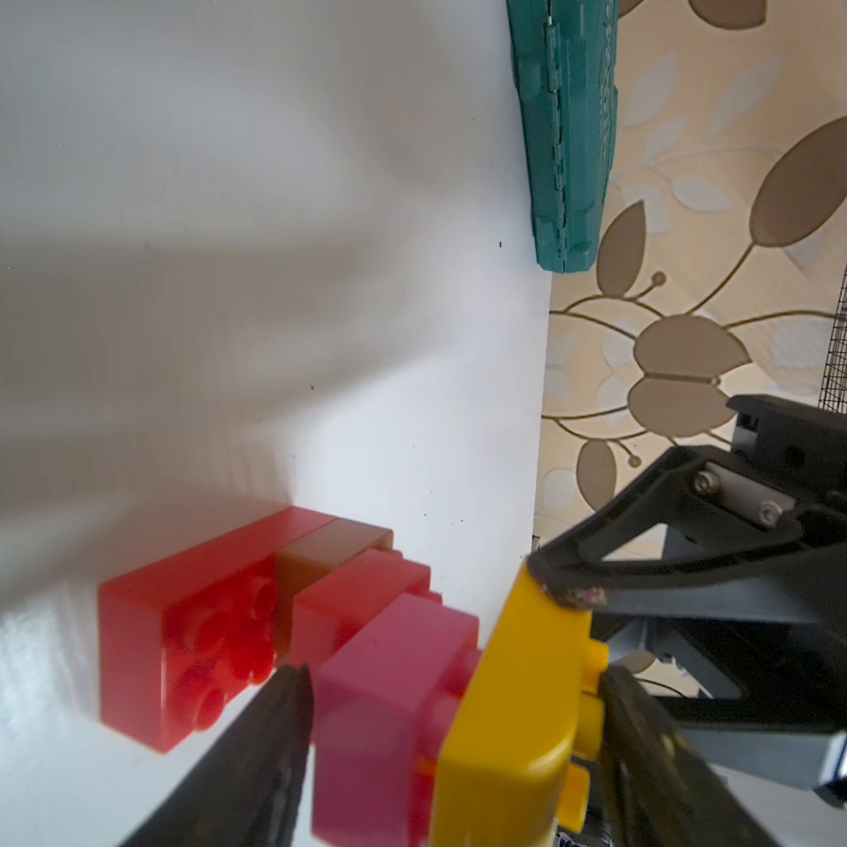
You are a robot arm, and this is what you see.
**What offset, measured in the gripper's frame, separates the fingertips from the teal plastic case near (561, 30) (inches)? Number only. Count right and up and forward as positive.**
(2.7, 6.3, 12.1)

